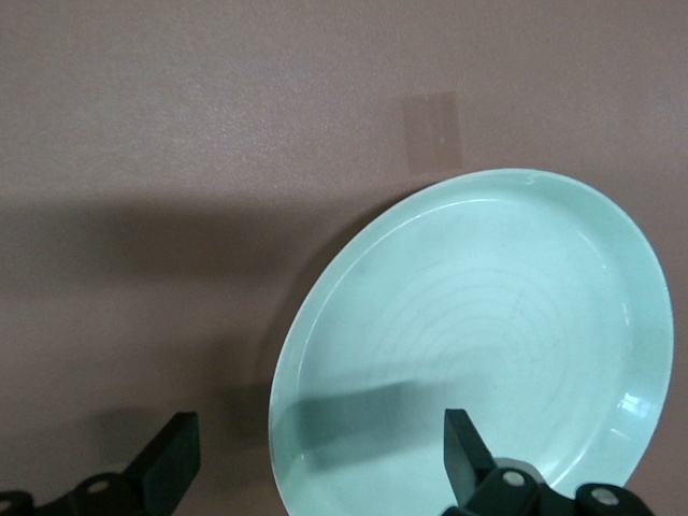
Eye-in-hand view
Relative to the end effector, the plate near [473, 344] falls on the right.
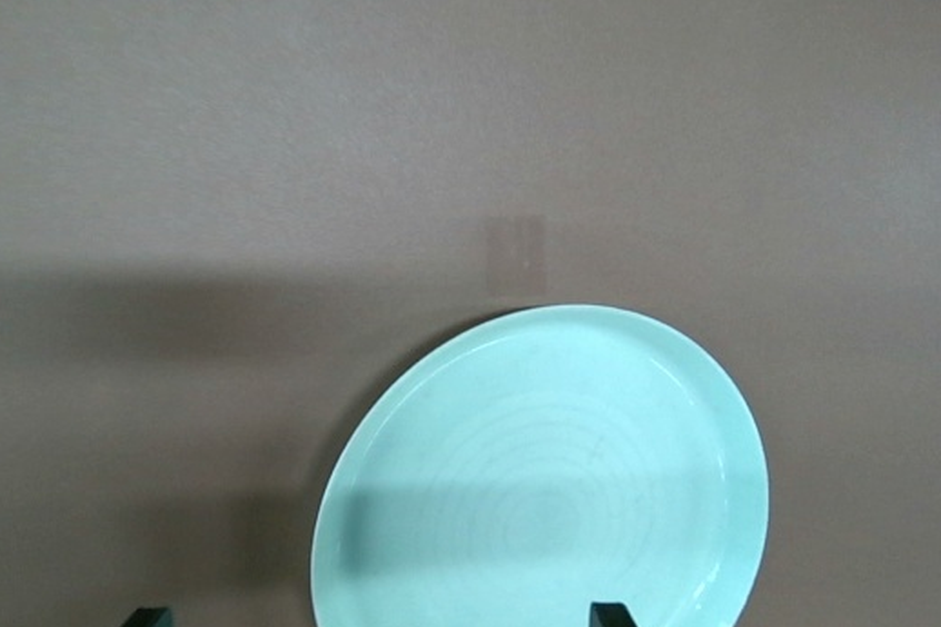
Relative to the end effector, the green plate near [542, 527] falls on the right.
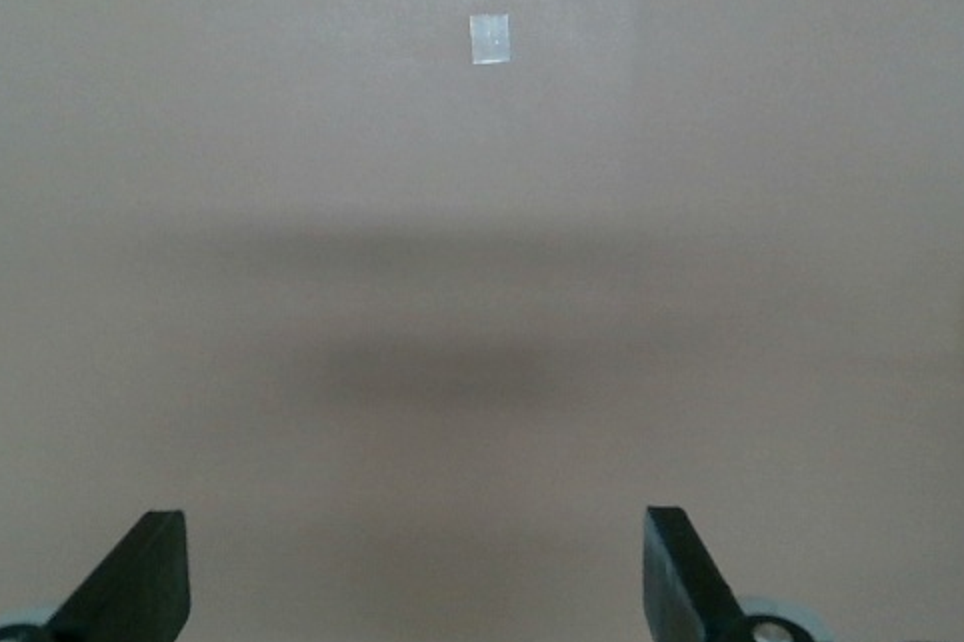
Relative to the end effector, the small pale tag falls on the right.
